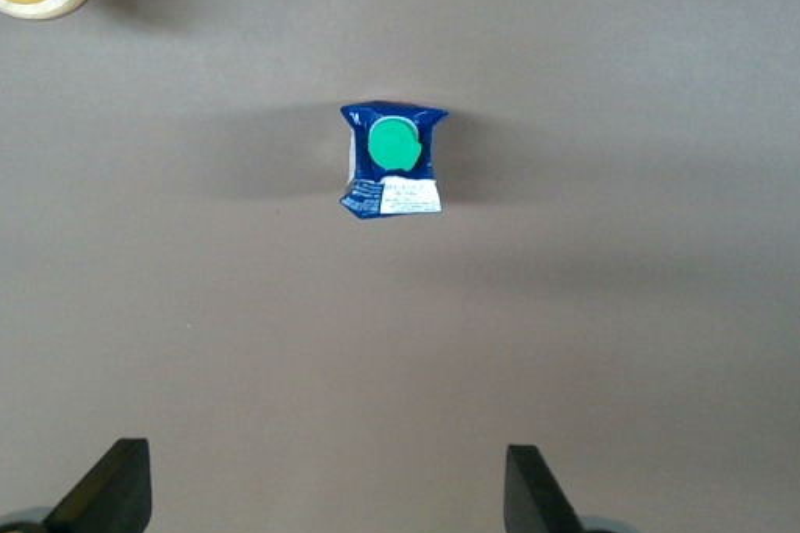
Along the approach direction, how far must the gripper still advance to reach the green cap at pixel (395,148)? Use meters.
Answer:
Still 0.219 meters.
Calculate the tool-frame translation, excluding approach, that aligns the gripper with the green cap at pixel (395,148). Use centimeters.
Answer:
Shift 2.8 centimeters right and 10.6 centimeters up.
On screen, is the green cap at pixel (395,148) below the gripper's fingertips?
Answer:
No.
